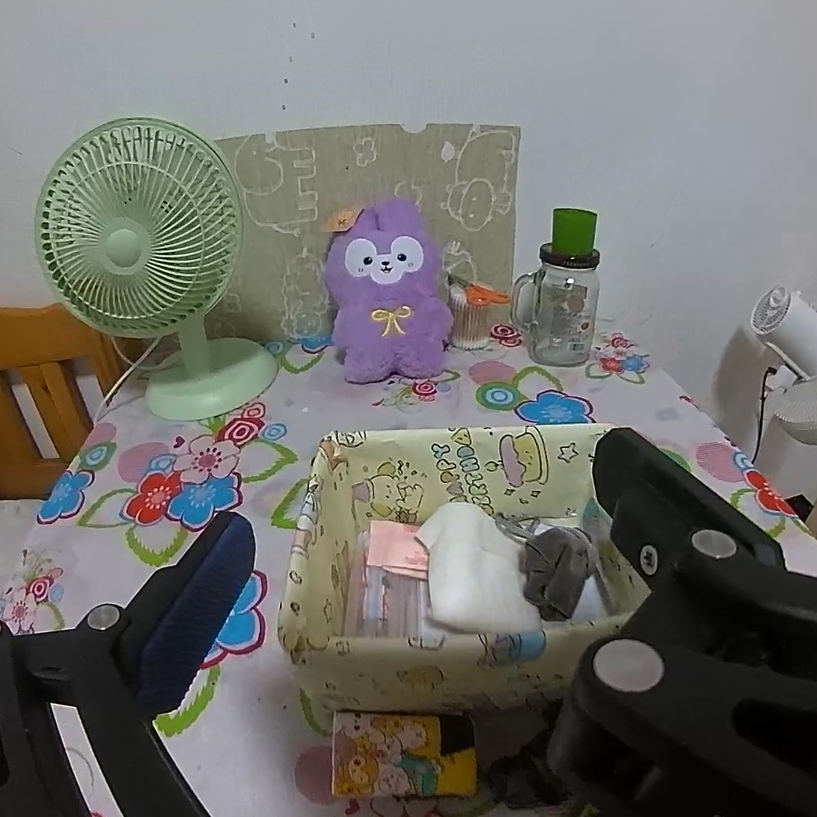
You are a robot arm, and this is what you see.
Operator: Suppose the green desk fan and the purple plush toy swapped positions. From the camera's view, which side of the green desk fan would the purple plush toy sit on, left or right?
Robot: left
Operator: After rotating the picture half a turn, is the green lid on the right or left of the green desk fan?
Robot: left
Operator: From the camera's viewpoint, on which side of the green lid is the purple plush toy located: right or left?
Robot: left
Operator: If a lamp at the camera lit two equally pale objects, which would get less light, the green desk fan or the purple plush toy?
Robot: the purple plush toy
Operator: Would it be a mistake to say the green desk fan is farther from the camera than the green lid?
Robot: yes
